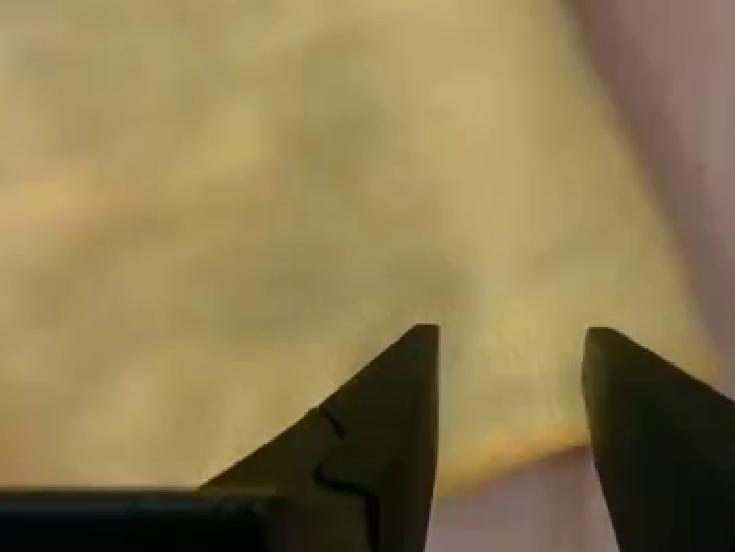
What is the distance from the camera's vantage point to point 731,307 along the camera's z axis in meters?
0.132

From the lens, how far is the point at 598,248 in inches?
5.23

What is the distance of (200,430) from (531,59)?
9.8 centimetres

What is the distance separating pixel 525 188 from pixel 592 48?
0.033 meters

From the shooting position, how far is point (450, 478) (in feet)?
0.444

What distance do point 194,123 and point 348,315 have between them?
0.048 m

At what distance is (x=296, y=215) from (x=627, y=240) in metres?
0.067

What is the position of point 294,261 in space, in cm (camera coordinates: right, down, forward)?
(-1.4, -0.3, 13.6)

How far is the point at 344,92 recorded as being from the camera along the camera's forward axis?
0.135 m

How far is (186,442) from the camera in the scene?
137mm

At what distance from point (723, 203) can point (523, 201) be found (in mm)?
43

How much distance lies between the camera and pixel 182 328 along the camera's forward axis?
5.40 inches

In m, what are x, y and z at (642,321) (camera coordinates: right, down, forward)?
(0.056, 0.009, 0.132)

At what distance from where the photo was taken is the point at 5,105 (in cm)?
13.8

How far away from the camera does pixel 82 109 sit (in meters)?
0.137

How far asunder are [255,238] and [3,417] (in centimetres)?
5.8

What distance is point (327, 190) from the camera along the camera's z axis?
135 mm

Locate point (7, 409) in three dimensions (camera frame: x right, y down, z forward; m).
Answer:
(-0.067, 0.025, 0.139)
